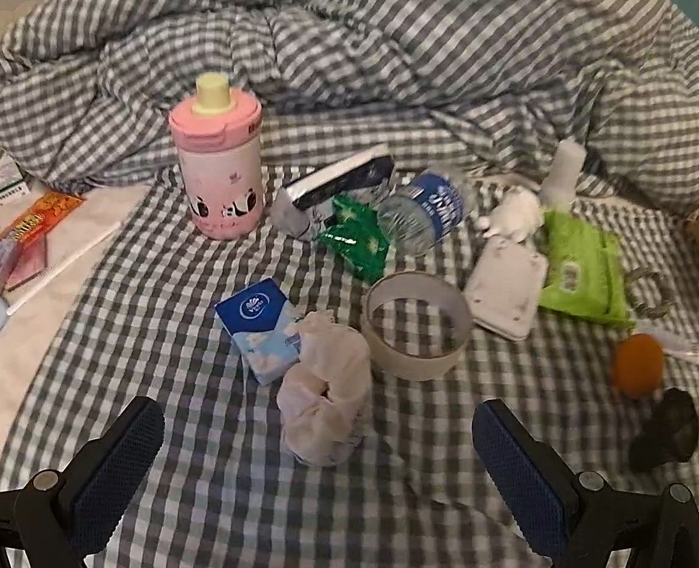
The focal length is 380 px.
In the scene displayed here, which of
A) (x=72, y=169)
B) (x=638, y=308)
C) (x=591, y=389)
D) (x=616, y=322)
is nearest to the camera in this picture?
(x=591, y=389)

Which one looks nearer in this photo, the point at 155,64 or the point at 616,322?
the point at 616,322

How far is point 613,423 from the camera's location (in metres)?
0.233

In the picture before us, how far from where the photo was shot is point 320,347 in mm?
229

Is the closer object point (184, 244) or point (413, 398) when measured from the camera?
point (413, 398)

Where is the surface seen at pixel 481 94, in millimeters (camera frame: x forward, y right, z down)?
(372, 154, -215)

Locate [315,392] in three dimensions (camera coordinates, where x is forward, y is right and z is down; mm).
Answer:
(222, -20, 66)

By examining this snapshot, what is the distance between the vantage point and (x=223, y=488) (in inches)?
8.23

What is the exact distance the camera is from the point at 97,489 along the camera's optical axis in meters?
0.061

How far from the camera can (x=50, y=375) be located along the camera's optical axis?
23.7 cm

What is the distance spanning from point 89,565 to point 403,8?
538mm

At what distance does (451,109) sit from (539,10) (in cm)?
16.7

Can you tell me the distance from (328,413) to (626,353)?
9.76 inches

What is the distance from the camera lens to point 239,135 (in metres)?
0.290

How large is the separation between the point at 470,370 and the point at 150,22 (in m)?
0.511

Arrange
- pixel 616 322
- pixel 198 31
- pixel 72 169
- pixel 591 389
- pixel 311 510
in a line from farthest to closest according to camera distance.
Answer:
pixel 72 169 → pixel 198 31 → pixel 616 322 → pixel 591 389 → pixel 311 510

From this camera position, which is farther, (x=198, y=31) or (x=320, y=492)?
(x=198, y=31)

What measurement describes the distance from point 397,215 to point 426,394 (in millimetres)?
162

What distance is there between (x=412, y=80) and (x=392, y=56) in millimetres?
33

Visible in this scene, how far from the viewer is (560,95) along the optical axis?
367 mm

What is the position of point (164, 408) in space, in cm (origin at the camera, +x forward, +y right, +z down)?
(24.1, -13.5, 9.1)

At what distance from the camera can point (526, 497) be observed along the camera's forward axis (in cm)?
7.3

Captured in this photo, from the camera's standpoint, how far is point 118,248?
1.083 ft
